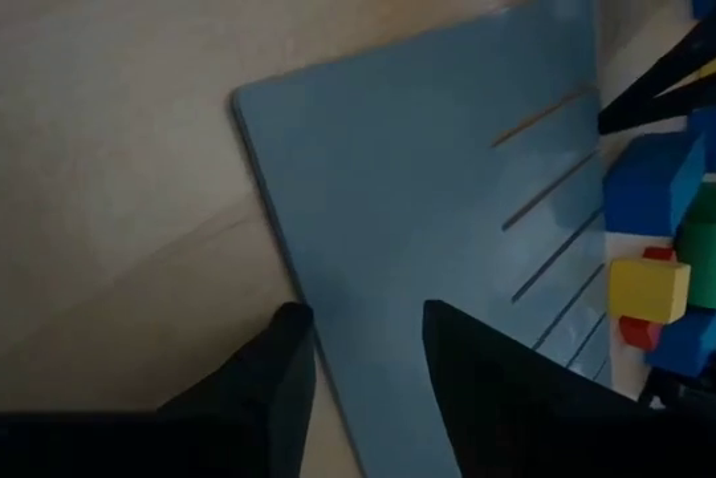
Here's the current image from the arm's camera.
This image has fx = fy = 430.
Seen in this image, does the blue block near (651, 183) lie right or left of the gripper?
right
To place the red block near (639, 331) at the horizontal centre of the image, should we move it left or right?
left
With the yellow block near (649, 283) as the fixed target, is the blue block near (651, 183) moved down or up in the image?
down
answer left or right: which way must the yellow block near (649, 283) move to be horizontally centred in the image?
left
Image-space vertical direction needed to move the blue block near (651, 183) onto the red block near (639, 331): up or down?
down
